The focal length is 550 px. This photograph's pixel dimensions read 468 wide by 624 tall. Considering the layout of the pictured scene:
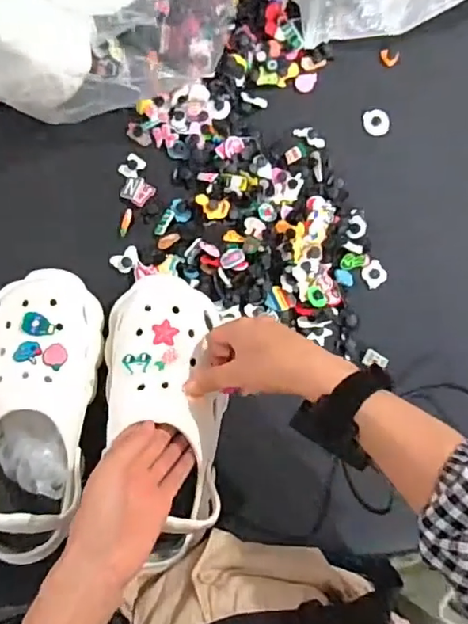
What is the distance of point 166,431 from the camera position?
18.81 inches

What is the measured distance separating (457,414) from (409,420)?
23.1cm

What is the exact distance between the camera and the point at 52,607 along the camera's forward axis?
0.352 metres

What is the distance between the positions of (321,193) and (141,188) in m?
0.200

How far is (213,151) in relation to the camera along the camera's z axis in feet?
2.019

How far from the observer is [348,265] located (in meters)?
0.608

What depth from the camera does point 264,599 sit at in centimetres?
40.9

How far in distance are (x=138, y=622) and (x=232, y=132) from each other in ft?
1.625

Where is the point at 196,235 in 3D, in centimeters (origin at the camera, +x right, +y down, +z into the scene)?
(-4.3, -8.0, 59.5)

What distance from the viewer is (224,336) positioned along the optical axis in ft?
1.612

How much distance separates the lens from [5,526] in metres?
0.432

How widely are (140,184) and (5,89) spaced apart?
16.0 centimetres

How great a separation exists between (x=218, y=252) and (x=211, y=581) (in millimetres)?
319

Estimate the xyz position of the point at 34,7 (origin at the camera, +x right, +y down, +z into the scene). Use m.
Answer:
(-0.189, -0.283, 0.520)

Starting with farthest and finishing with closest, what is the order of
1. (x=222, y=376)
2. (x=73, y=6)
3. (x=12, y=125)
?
(x=12, y=125) > (x=73, y=6) > (x=222, y=376)

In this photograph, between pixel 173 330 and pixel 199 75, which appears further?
pixel 199 75

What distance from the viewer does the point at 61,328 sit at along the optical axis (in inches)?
19.45

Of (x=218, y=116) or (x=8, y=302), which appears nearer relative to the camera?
(x=8, y=302)

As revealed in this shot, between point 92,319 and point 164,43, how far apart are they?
0.326 meters

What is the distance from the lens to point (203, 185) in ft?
2.010

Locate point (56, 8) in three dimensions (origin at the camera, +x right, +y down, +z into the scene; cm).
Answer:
(-17.3, -28.9, 53.4)

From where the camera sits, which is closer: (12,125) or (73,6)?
(73,6)

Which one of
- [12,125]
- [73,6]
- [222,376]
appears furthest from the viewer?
[12,125]
